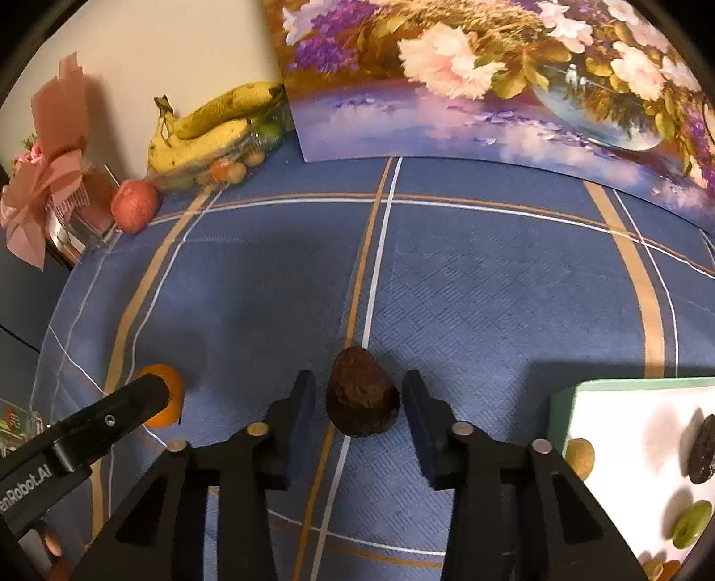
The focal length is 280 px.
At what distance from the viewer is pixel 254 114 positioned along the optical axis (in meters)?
0.231

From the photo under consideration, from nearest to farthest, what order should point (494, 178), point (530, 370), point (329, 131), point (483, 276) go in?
1. point (530, 370)
2. point (483, 276)
3. point (494, 178)
4. point (329, 131)

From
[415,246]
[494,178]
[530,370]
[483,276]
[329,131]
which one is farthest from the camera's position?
[329,131]

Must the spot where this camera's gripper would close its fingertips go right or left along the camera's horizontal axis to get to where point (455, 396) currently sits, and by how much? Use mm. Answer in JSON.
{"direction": "right", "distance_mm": 49}

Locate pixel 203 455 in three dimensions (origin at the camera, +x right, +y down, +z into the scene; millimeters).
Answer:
(-47, 46, 66)

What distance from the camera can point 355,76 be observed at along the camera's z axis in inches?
6.93

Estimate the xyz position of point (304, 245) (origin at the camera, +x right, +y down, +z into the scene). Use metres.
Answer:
(-0.037, -0.044, 0.194)

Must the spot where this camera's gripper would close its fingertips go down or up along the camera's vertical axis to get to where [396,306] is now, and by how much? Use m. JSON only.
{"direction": "up", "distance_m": 0.037}

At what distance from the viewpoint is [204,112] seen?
0.222m

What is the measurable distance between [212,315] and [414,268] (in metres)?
0.147

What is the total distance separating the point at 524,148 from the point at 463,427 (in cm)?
24.4

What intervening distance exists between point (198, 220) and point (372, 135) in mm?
200

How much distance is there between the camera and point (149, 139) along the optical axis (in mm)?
314

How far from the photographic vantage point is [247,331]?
17.0 cm

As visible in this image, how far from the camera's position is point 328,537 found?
0.105 meters

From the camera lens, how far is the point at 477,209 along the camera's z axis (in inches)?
7.09

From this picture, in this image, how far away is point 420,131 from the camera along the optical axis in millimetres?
206

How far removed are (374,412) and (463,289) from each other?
0.288 ft

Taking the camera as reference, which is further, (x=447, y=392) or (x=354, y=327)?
(x=354, y=327)

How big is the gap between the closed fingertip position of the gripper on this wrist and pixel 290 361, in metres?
0.048

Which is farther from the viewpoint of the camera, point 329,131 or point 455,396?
point 329,131

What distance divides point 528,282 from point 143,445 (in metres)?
0.298

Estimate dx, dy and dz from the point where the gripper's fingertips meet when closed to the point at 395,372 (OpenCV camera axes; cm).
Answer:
(1.9, -0.2, 1.1)

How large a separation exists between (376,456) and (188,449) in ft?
0.299

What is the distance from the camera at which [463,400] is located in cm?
12.6

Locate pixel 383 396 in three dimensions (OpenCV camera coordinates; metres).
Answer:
(0.012, 0.040, 0.116)

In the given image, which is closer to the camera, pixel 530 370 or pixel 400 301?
pixel 530 370
